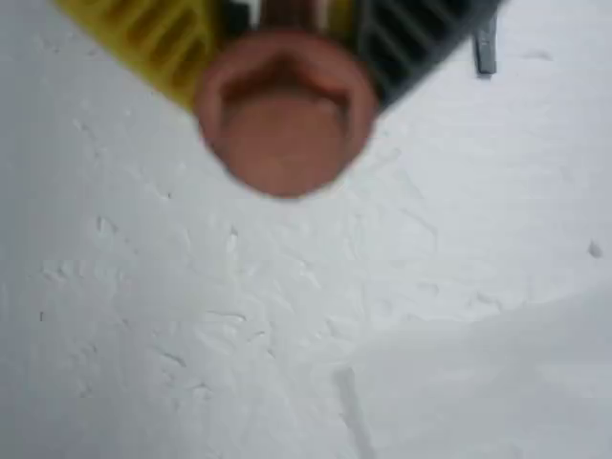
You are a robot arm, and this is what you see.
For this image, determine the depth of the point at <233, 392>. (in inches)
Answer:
11.0 inches
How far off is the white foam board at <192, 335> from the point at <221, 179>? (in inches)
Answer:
4.1 inches
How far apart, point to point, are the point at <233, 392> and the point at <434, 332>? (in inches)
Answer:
5.2 inches
